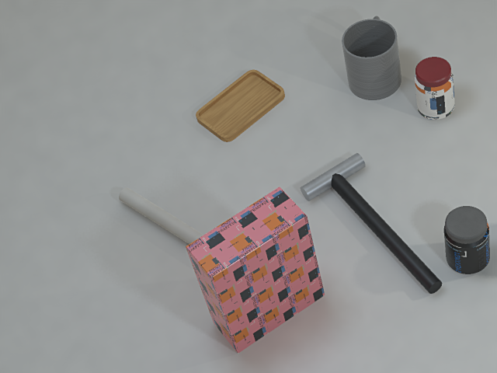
Input: closer to camera: the tray near column 240, row 105 or the jar near column 467, row 240?
Output: the jar
Input: Is the point at column 377, row 200 nearer than 1 metre to the camera or not? Reply YES or NO.
Output: NO
Input: If you measured from the camera, would the point at column 304, row 294 or the point at column 251, row 99 be closer?
Output: the point at column 304, row 294
Input: I want to know how far the box near column 257, row 269 is from the camera. In meters, please.
Output: 1.70 metres
